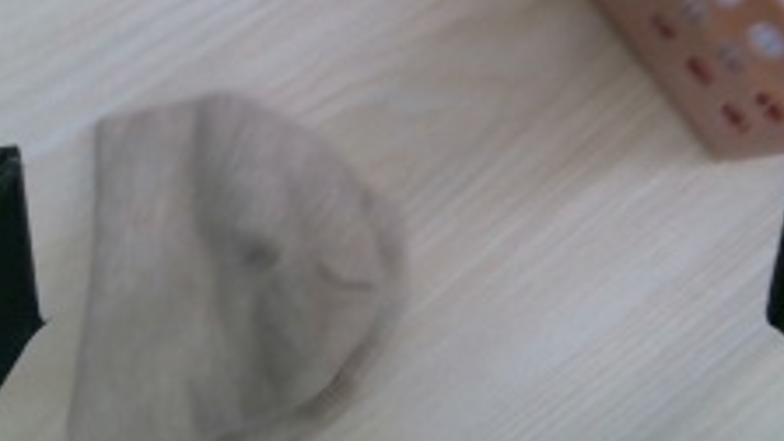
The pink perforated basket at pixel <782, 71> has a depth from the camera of 0.169 m.
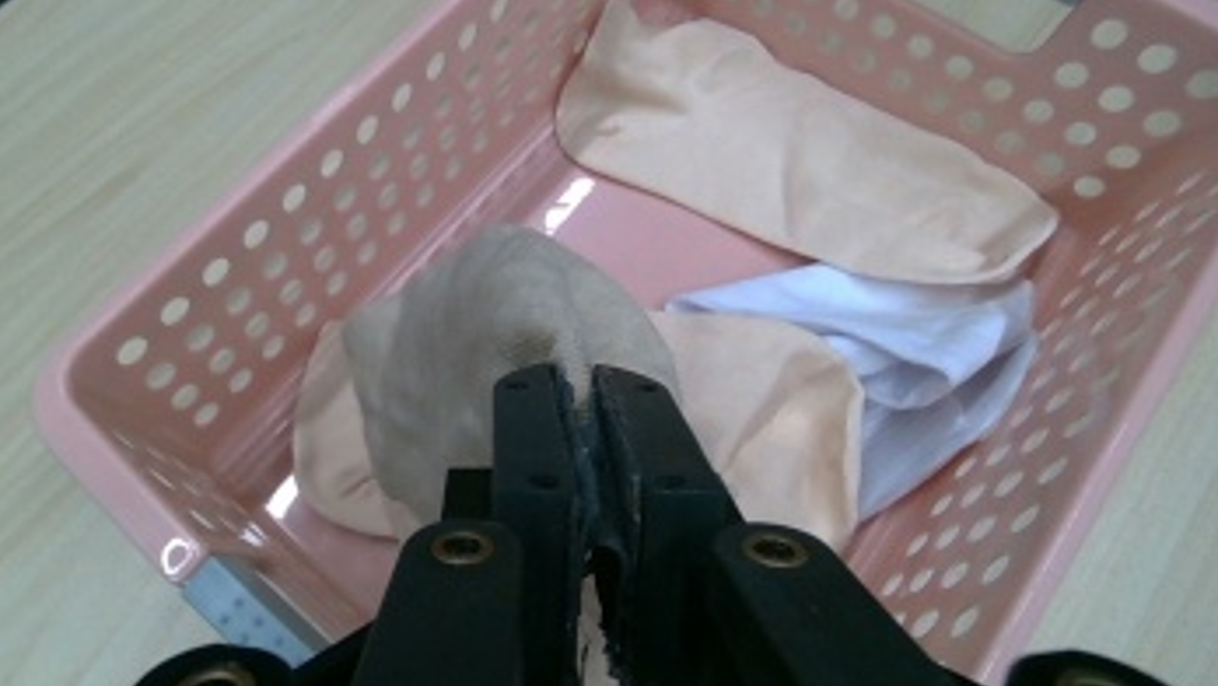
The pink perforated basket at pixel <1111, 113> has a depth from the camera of 0.244 m.
